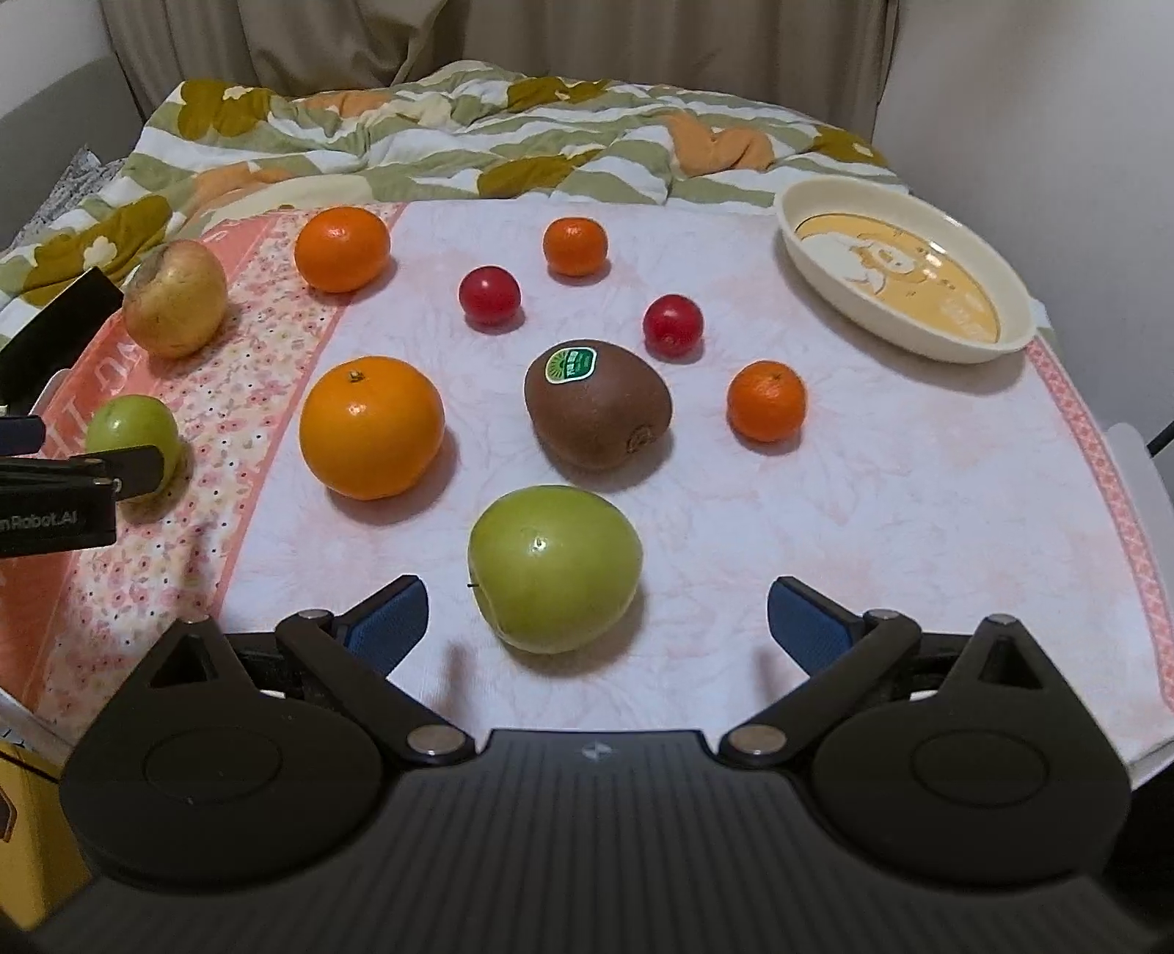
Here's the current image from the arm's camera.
Which is the closer of the two, the kiwi or the cream oval dish? the kiwi
Any idea how wide the kiwi is? Use centimeters. about 5.1 cm
